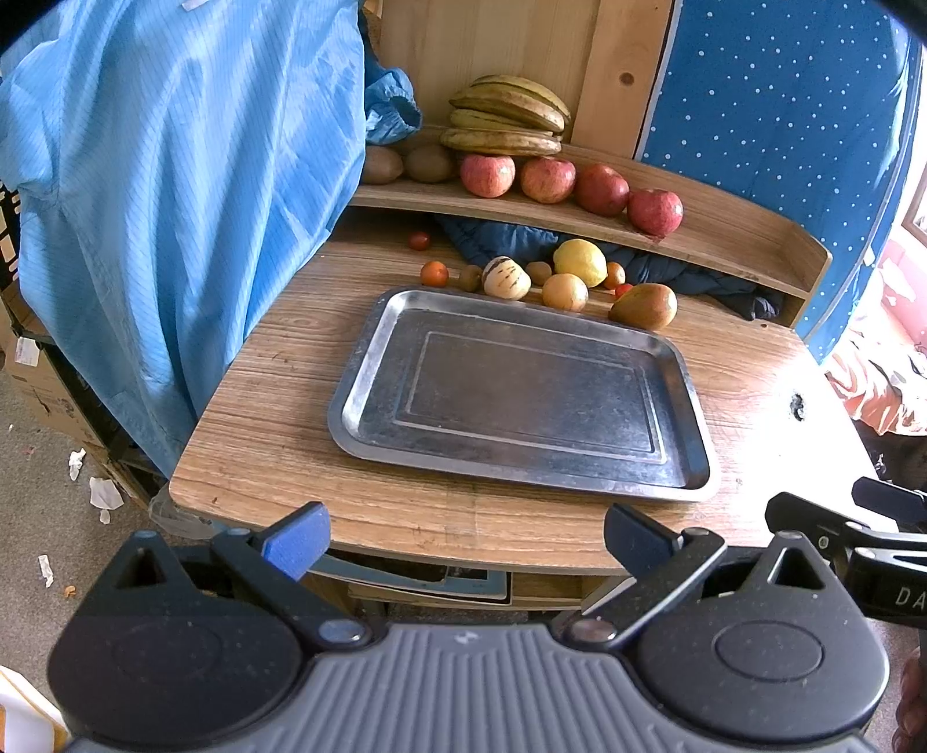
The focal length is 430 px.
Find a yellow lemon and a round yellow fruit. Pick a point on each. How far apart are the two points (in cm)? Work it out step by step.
Yellow lemon: pixel (579, 260), depth ≈ 44.6 cm
Round yellow fruit: pixel (564, 292), depth ≈ 41.8 cm
Offset in the image plane ≈ 5.1 cm
Depth offset = 44.6 - 41.8 = 2.8 cm
Total distance = sqrt(offset in the image plane^2 + depth offset^2) = sqrt(5.1^2 + 2.8^2) = 5.8 cm
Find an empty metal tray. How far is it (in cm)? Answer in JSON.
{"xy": [370, 370], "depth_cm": 34.3}
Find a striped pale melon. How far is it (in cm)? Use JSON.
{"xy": [506, 277], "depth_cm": 40.5}
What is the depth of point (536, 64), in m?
0.410
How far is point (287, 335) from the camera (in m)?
0.366
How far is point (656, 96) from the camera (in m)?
0.410
